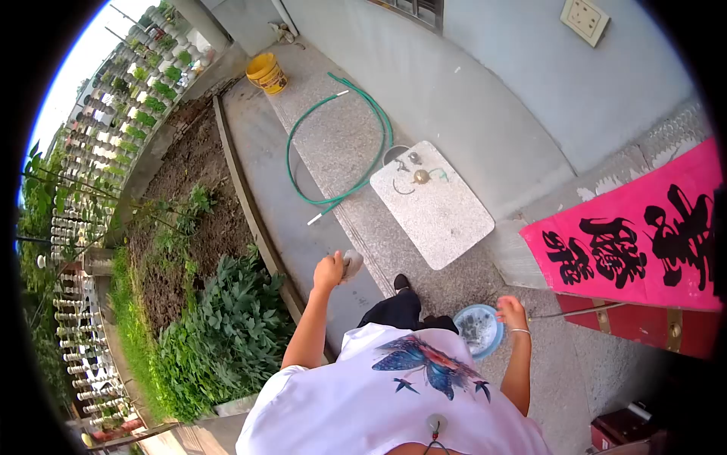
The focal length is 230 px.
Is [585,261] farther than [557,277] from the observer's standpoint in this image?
No

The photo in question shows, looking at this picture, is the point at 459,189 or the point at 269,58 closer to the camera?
the point at 459,189

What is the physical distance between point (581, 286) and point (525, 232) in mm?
336

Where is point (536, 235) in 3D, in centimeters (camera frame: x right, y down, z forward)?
(62.1, -2.5, 73.3)

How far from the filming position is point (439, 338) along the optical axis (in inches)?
16.44

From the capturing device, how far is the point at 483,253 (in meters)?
1.38

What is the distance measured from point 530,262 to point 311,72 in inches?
93.99

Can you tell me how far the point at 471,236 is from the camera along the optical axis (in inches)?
42.63

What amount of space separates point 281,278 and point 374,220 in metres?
0.79

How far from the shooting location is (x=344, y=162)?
1.58m

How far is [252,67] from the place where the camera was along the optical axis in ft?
4.84

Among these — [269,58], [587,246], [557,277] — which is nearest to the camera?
[587,246]

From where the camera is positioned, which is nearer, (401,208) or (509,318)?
(509,318)

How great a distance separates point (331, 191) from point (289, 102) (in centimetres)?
103.4

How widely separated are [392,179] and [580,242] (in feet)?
3.04

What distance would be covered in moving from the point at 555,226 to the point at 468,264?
2.669 ft

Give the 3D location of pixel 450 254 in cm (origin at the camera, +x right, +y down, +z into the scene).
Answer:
(37.3, 6.3, 109.6)

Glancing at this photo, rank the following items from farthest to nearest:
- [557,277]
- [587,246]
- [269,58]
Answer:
[269,58] → [557,277] → [587,246]

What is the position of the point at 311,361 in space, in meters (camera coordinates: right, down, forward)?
(-0.116, 0.225, 0.390)

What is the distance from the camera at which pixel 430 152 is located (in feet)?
3.76

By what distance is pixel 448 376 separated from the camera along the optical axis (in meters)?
0.27

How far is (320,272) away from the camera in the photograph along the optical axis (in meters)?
0.54

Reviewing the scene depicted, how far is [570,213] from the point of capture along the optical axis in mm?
484
